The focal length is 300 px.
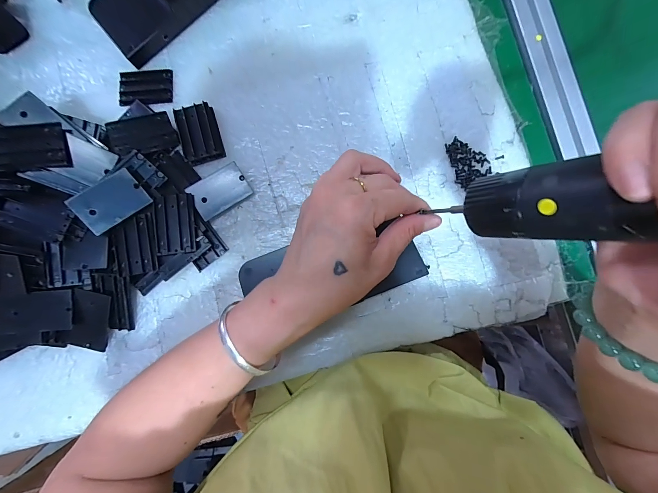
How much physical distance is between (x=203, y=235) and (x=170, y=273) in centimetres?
4.6

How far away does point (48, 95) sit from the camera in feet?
0.988

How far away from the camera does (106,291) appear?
27.3 cm

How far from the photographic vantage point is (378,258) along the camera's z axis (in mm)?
189

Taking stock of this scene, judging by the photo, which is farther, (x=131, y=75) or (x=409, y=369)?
(x=131, y=75)

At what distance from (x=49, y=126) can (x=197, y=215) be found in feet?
0.427

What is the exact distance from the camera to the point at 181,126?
0.293 metres

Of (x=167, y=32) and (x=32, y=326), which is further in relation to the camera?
(x=167, y=32)

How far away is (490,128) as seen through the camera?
30.3cm

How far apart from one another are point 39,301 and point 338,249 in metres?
0.284

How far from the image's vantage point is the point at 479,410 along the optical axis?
0.227m

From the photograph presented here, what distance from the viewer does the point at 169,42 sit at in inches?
12.18

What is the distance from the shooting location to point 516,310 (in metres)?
0.291

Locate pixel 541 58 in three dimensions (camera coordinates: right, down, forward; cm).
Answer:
(22.8, -20.1, 31.9)

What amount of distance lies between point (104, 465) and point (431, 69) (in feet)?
1.395

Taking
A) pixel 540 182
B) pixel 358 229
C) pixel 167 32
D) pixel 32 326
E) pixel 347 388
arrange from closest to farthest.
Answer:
1. pixel 540 182
2. pixel 358 229
3. pixel 347 388
4. pixel 32 326
5. pixel 167 32

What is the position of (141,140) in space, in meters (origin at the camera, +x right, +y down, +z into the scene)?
(-0.180, -0.101, 0.284)

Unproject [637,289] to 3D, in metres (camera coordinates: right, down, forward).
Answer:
(0.126, 0.017, 0.121)

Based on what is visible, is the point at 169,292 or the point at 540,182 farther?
the point at 169,292

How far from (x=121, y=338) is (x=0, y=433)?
13.6 centimetres

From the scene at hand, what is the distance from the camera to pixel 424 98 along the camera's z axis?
1.002 feet

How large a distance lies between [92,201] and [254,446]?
9.53 inches

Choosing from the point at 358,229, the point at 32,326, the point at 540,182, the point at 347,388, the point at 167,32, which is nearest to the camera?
the point at 540,182
